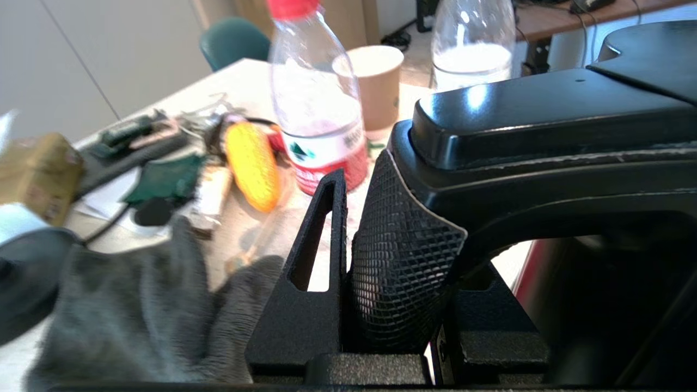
distance camera the spot at pixel (364, 91) -> ~0.406 meters
which one is more distant the spot at pixel (372, 274) or the spot at pixel (322, 74) -> the spot at pixel (322, 74)
Quick one: how much further out is the spot at pixel (72, 86) than the spot at pixel (477, 124)? -> ~1.324 meters
In this picture, how far from the camera is the spot at pixel (607, 99)? -> ~0.057 meters
Check: the spot at pixel (525, 98) nearer than 0.042 meters to camera? Write 1 for yes and 0 for no. -> 0
What's the distance between the spot at pixel (477, 124) and the spot at pixel (607, 99)? -> ~0.022 meters
